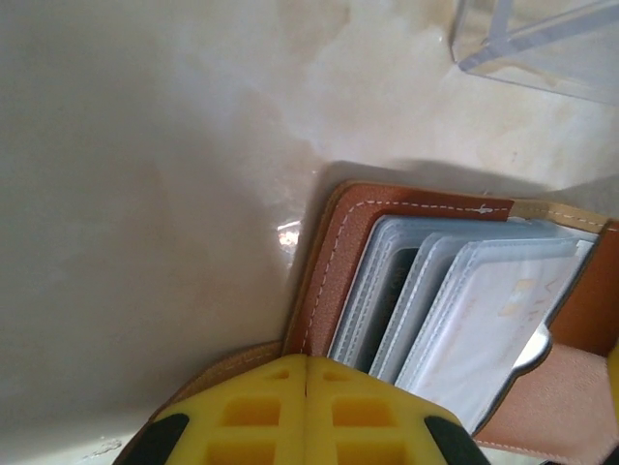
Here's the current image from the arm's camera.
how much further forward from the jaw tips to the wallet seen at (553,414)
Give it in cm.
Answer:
3.8 cm
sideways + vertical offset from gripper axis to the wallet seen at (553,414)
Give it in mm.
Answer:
right: 102 mm, down: 61 mm
